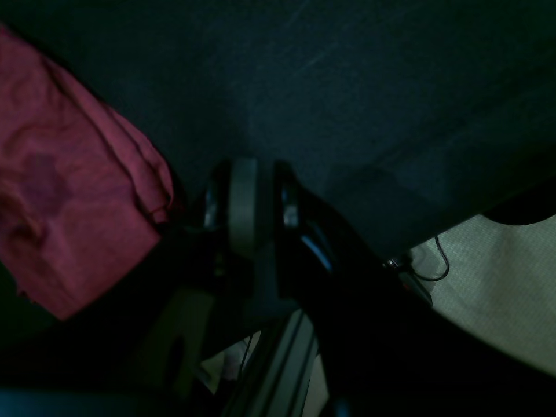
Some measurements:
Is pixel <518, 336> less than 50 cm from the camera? Nope
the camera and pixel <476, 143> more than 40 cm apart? Nope
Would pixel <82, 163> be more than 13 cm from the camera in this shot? Yep
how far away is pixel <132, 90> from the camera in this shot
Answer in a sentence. The distance from the camera to pixel <132, 90> is 22.2 cm.
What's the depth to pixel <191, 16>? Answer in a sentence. The camera sees pixel <191, 16> at a depth of 19.5 cm.
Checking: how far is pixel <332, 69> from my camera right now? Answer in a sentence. Pixel <332, 69> is at a depth of 18.3 cm.
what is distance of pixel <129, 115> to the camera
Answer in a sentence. The camera sees pixel <129, 115> at a depth of 22.9 cm.
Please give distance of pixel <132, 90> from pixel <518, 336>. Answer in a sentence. The actual distance between pixel <132, 90> and pixel <518, 336> is close to 114.2 cm.
